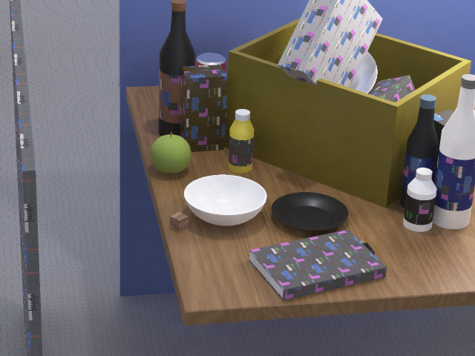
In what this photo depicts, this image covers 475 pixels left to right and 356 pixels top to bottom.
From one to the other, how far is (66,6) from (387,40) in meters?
2.655

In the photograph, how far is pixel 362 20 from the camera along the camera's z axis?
2517 mm

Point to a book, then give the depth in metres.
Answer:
(316, 264), 2.225 metres

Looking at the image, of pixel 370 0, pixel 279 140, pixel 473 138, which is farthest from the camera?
pixel 370 0

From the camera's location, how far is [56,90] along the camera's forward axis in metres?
4.357

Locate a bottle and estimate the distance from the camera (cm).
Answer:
(171, 70), 260.9 cm

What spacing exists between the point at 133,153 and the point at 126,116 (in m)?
0.103

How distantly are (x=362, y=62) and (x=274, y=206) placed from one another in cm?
40.9

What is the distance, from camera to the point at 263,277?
2219 mm

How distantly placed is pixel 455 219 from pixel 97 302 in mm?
1158

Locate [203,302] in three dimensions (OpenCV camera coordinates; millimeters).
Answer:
(-58, 213, 2142)

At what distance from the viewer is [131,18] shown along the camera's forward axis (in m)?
2.885

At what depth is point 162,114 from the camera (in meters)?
2.671

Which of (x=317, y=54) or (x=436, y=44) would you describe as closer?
(x=317, y=54)

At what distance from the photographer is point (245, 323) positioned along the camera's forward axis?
3159mm

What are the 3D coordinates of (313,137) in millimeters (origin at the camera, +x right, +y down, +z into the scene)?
(153, -81, 2507)

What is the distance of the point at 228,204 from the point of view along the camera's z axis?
2437mm

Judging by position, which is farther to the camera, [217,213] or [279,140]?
[279,140]

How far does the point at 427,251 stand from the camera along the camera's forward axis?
232.3 centimetres
